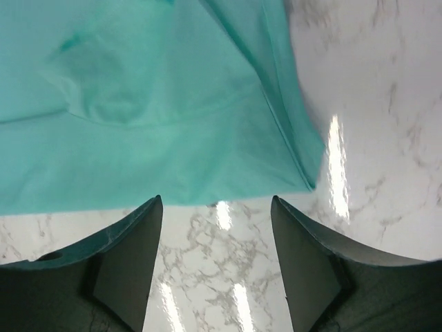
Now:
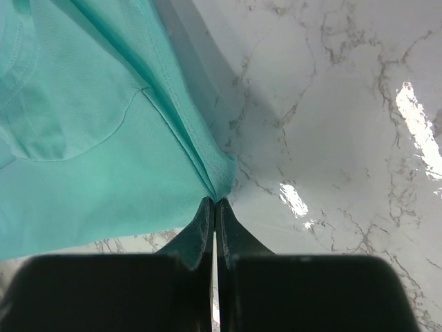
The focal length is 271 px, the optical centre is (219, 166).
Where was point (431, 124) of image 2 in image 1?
out of view
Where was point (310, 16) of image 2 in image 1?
[437, 176]
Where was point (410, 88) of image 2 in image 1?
out of view
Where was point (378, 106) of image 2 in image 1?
out of view
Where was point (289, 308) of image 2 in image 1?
on the gripper
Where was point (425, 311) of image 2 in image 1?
out of view
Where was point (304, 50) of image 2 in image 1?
[424, 190]
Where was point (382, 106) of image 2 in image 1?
out of view
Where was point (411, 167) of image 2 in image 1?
out of view
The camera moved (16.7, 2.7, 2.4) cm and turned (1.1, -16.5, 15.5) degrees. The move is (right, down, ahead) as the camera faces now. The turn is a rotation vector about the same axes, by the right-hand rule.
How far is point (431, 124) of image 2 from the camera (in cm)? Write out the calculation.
Match in image 1: out of view, so can't triangulate
Estimated depth ≈ 11.6 cm
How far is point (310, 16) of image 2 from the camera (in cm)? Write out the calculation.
Match in image 1: (437, 176)
Lens distortion: small
Without the rotation = (437, 176) rotated by (-1.1, 16.5, -15.5) degrees = (602, 93)
Parallax in x = 602 - 310 = 292 px
Pixels from centre = 602 - 219 = 383 px
Depth = (focal length · move right - pixels from centre · move ahead) / parallax = (271 · 16.7 - 383 · 2.4) / 292 = (4525.7 - 919.2) / 292 = 3606.5 / 292 = 12.4 cm
